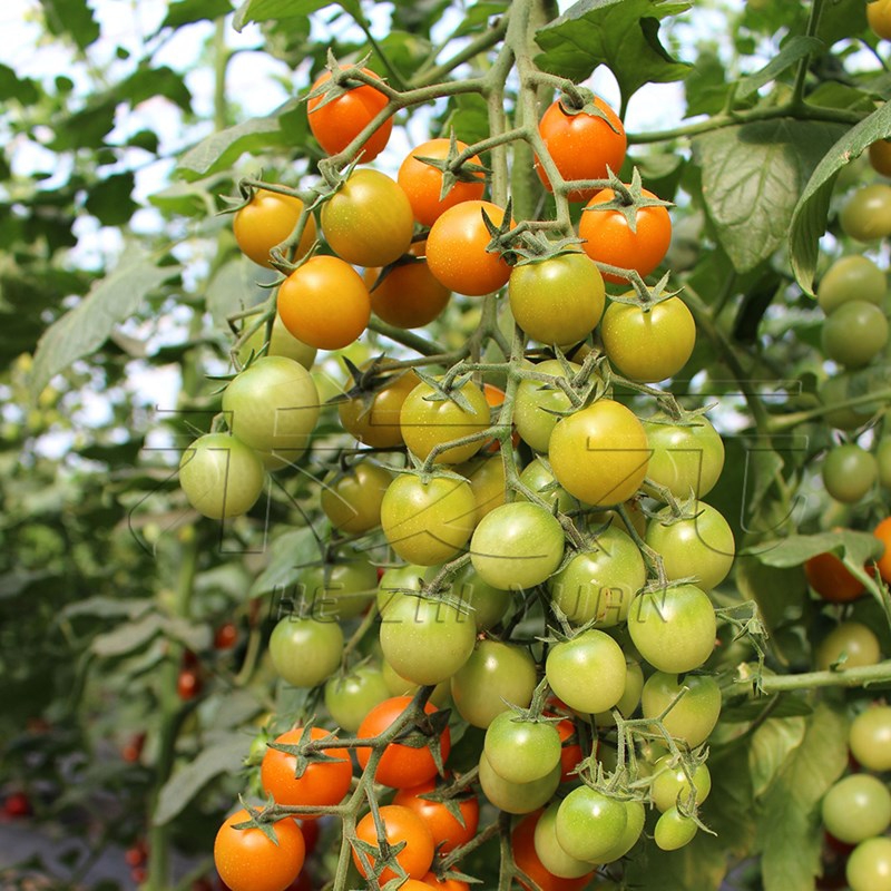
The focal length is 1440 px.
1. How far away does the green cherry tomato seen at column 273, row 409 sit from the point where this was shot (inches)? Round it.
~15 in
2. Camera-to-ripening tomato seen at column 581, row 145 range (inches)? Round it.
~15 in
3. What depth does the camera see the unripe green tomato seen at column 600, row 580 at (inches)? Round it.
~14 in
